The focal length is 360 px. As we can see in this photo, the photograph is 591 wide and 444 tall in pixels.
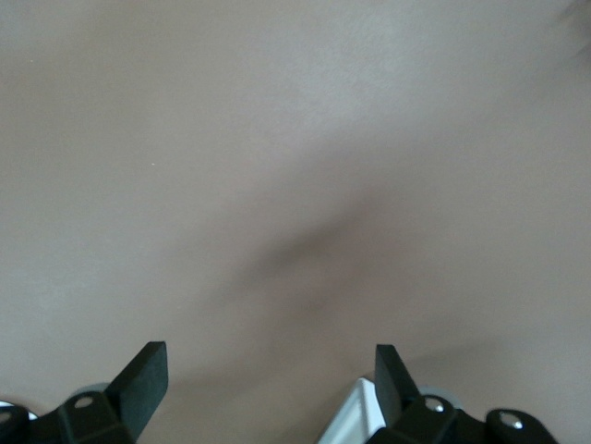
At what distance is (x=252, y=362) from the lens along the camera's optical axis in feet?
1.397

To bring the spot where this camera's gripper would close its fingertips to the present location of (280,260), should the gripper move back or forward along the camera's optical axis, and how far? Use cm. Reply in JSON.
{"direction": "forward", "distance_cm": 22.5}

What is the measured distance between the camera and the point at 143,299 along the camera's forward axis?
417 millimetres

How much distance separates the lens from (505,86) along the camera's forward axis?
32.4cm

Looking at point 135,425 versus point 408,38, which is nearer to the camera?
point 135,425

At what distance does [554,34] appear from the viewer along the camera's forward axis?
310 mm

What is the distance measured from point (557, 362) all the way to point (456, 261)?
166 millimetres

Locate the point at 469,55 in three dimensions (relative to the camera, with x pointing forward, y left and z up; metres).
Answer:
(0.321, -0.155, 0.152)

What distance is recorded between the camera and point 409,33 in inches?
12.63

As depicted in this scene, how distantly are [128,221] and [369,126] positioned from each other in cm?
27.7

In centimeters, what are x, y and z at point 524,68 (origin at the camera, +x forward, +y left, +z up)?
(31.9, -20.5, 13.9)

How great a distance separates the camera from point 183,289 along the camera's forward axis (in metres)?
0.409

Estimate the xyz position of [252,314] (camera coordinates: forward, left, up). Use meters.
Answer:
(0.410, 0.052, -0.105)

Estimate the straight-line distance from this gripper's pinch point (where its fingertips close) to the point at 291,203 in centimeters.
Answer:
22.3

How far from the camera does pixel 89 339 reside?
439 millimetres

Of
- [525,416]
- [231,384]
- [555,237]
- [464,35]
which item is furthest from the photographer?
[231,384]

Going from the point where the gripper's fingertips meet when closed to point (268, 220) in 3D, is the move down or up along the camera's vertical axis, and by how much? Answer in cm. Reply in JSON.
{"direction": "up", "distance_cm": 6.3}

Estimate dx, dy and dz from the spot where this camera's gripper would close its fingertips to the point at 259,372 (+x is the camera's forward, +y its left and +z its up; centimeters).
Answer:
(26.5, 3.5, -11.9)

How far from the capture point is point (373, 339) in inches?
15.88

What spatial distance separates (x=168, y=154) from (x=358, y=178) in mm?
197

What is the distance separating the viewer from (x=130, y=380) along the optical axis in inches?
4.68

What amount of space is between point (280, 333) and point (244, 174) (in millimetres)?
186

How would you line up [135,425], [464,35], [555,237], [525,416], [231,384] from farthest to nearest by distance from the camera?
1. [231,384]
2. [555,237]
3. [464,35]
4. [135,425]
5. [525,416]

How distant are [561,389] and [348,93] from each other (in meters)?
0.402

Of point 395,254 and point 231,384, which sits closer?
point 395,254

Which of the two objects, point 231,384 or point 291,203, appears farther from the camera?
point 231,384

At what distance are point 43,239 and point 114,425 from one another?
0.398 m
